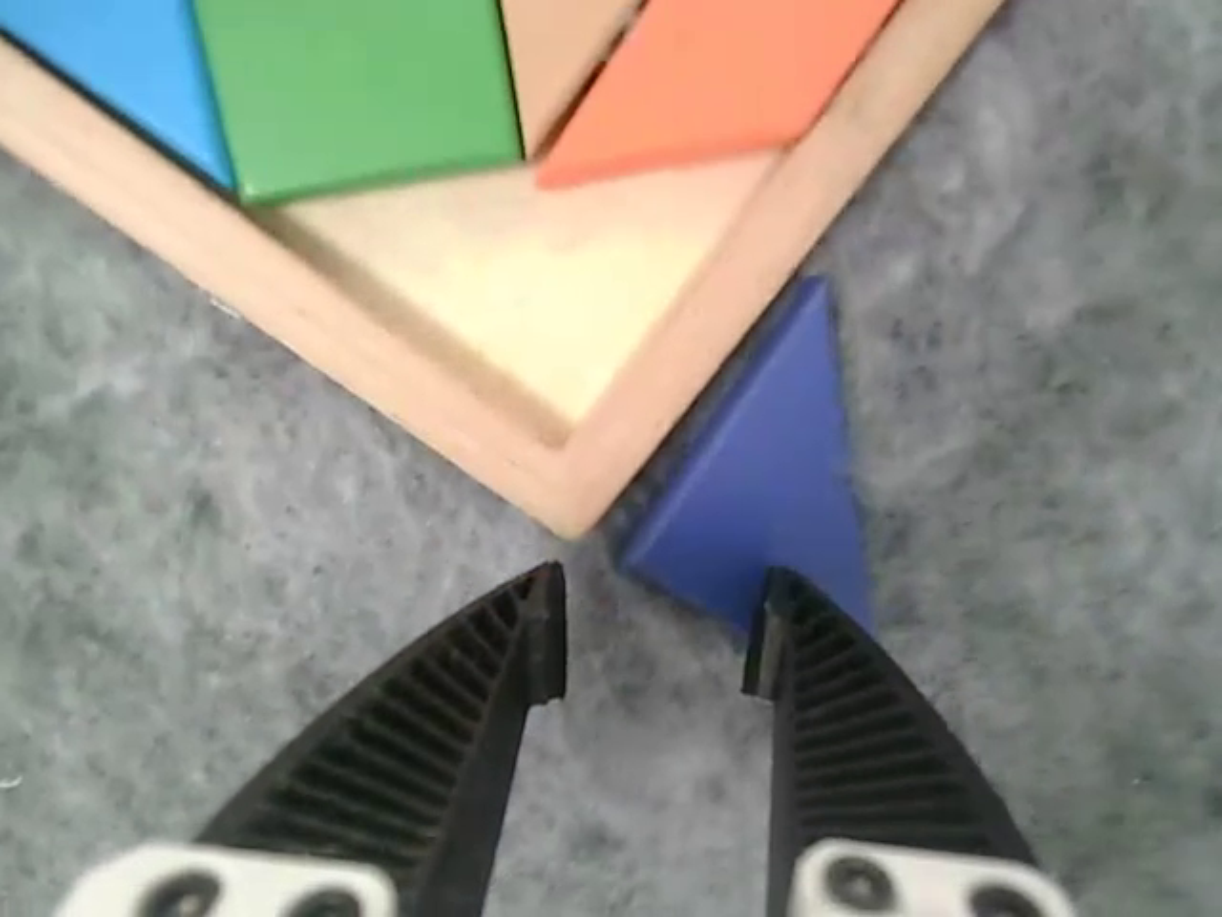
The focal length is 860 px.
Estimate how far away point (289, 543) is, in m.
0.127
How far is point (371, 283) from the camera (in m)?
0.117
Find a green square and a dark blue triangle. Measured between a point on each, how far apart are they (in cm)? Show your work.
Green square: pixel (340, 94), depth ≈ 10.5 cm
Dark blue triangle: pixel (757, 497), depth ≈ 12.2 cm
Offset in the image plane ≈ 7.3 cm
Depth offset = 12.2 - 10.5 = 1.7 cm
Total distance = sqrt(offset in the image plane^2 + depth offset^2) = sqrt(7.3^2 + 1.7^2) = 7.5 cm
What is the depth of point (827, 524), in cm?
12.4
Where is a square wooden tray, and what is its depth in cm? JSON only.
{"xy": [548, 400], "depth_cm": 12.1}
